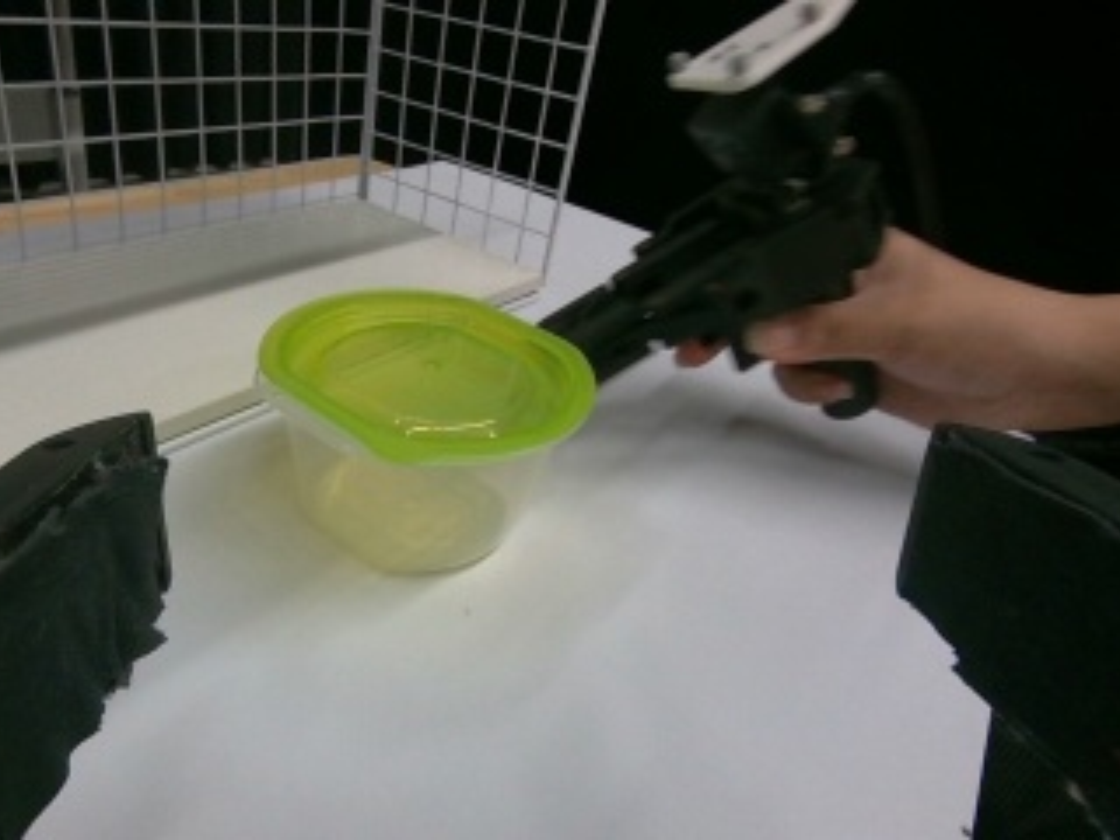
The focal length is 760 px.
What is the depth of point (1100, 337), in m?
0.29
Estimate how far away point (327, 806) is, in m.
0.18
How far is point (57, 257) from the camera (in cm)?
37.5
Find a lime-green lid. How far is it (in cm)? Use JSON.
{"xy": [442, 379], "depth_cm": 26.7}
